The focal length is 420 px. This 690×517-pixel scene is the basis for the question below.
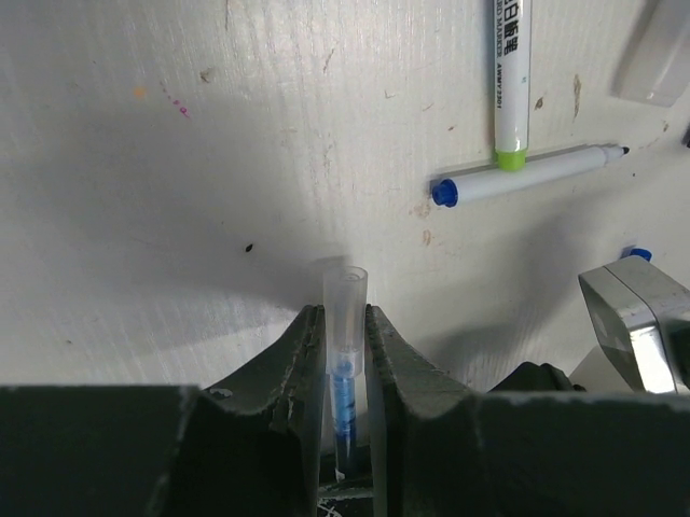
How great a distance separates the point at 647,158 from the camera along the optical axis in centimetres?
18.0

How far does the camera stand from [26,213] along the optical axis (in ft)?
0.347

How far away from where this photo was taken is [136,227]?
4.63 inches

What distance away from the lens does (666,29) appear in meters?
0.139

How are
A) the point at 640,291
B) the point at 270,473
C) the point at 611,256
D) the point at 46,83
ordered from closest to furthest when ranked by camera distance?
the point at 270,473 → the point at 46,83 → the point at 640,291 → the point at 611,256

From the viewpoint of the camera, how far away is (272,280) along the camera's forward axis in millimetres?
143

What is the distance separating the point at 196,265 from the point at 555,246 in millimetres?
151

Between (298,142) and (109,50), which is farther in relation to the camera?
(298,142)

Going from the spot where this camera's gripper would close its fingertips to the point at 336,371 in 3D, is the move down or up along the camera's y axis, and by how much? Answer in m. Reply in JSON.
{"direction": "down", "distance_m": 0.022}

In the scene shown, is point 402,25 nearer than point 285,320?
Yes

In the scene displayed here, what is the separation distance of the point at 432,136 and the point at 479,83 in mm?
22

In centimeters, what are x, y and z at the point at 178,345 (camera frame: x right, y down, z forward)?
(-5.6, 2.8, 14.2)

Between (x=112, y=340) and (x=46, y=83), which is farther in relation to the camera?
(x=112, y=340)

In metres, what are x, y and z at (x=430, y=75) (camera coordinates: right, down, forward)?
(0.026, -0.056, 0.126)

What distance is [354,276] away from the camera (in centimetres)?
14.5

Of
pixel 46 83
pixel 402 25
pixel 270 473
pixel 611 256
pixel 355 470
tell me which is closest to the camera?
pixel 270 473

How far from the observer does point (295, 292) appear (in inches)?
5.85

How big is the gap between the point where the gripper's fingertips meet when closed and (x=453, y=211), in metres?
0.055

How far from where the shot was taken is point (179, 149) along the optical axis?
111mm

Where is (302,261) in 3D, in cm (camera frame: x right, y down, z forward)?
(-1.5, -0.1, 14.3)

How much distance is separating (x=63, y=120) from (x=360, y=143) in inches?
3.06

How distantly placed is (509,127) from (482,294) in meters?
0.076

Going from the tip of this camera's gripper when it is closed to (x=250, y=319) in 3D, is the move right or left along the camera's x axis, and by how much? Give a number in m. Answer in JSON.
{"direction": "left", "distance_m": 0.033}

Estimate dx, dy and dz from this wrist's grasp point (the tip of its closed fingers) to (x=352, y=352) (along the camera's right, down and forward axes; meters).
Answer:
(0.002, 0.015, 0.006)

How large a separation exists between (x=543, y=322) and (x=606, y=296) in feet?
0.229

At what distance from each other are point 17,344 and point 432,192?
0.448 ft

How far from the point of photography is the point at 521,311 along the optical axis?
20.2 cm
